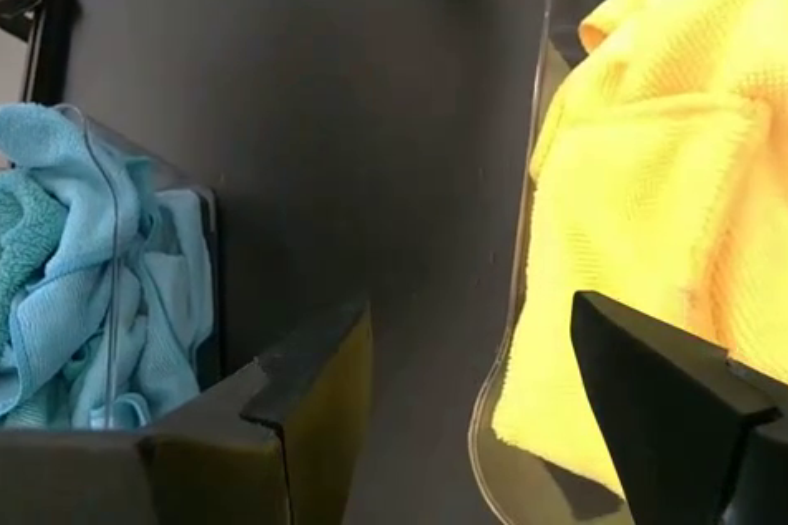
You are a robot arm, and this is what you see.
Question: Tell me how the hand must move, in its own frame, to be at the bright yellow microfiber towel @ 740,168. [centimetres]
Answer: 6.6 cm to the right, then 2.6 cm up, then 2.9 cm forward

